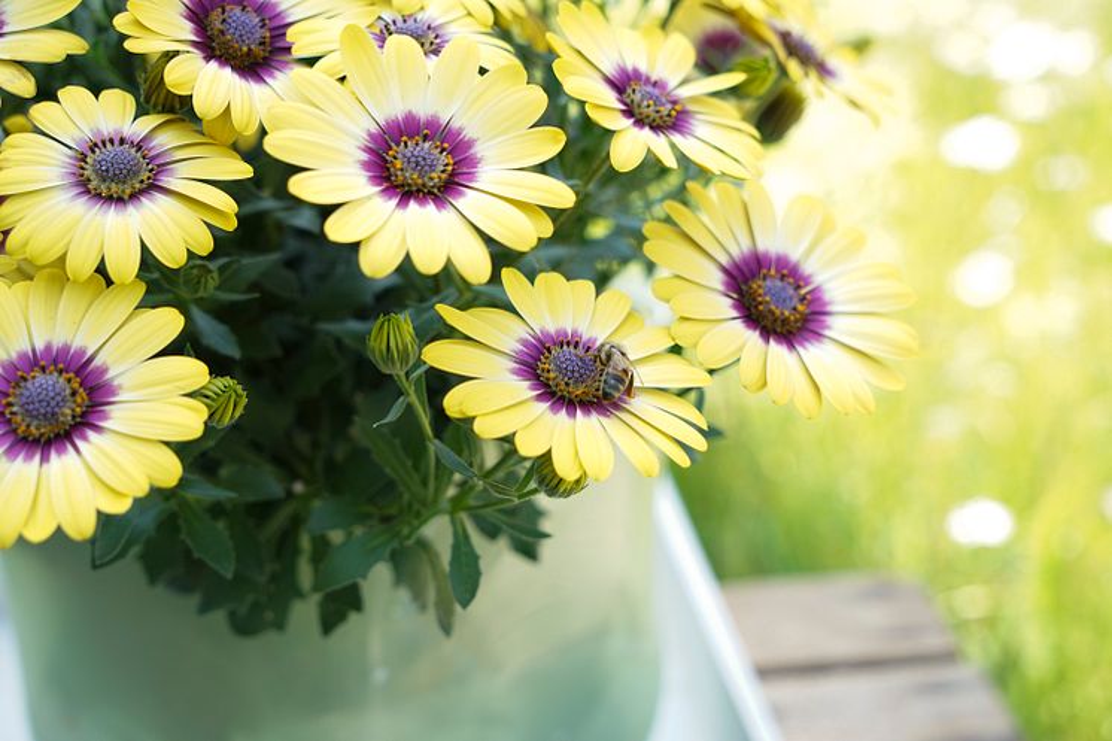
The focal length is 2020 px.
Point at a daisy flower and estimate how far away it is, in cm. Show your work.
Location: (421, 155)
Edge pixels: (272, 108), (570, 203)
Apparent span = √((570 - 272)² + (203 - 108)²) = 313 px
True span ≈ 5.9 cm
Depth = focal length · true span / apparent span = 2020 · 5.9 / 313 = 38.1 cm
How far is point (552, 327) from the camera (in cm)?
38.6
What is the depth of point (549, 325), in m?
0.39
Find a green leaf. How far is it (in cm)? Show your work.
Location: (440, 589)
Edge pixels: (424, 538), (450, 634)
Apparent span = √((450 - 424)² + (634 - 538)²) = 99 px
True span ≈ 2.2 cm
Depth = focal length · true span / apparent span = 2020 · 2.2 / 99 = 44.9 cm
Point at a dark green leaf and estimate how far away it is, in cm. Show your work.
Location: (464, 564)
Edge pixels: (458, 516), (465, 607)
Apparent span = √((465 - 458)² + (607 - 516)²) = 91 px
True span ≈ 1.9 cm
Depth = focal length · true span / apparent span = 2020 · 1.9 / 91 = 42.2 cm
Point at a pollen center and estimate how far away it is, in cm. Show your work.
Location: (115, 169)
Edge pixels: (79, 164), (154, 175)
Apparent span = √((154 - 79)² + (175 - 164)²) = 76 px
True span ≈ 1.4 cm
Depth = focal length · true span / apparent span = 2020 · 1.4 / 76 = 37.2 cm
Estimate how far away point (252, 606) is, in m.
0.45
